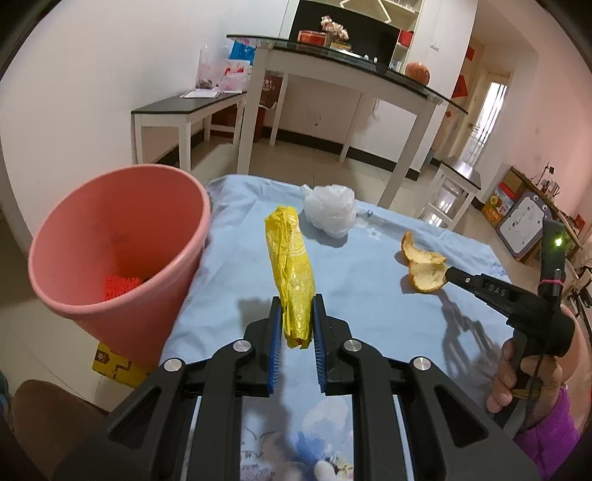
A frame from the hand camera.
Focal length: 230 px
Query: How far away does the crumpled white plastic bag at column 330, row 212 sit from the point where this was shot?
Result: approx. 25.2 centimetres
Query: Please estimate how far the rolled yellow plastic bag at column 291, row 255 lies from the pink bin at column 147, row 318.
Result: approx. 13.3 centimetres
Query: The low bench at column 184, row 107 is how far from the stool at column 457, row 181?
Result: approx. 152.3 centimetres
Query: Is the blue cloth at column 370, row 307 further back in the scene than the pink bin at column 147, row 318?
Result: yes
Query: Which is closer to the camera if you compare the point at column 353, row 293 and the point at column 360, row 191?
Result: the point at column 353, row 293
Query: As seen in the photo, which lies farther from the camera: the stool at column 457, row 181 or the rolled yellow plastic bag at column 291, row 255?
Result: the stool
Query: Which one is deeper in the image, the low bench at column 184, row 107 or the point at column 375, row 268?
Result: the low bench at column 184, row 107
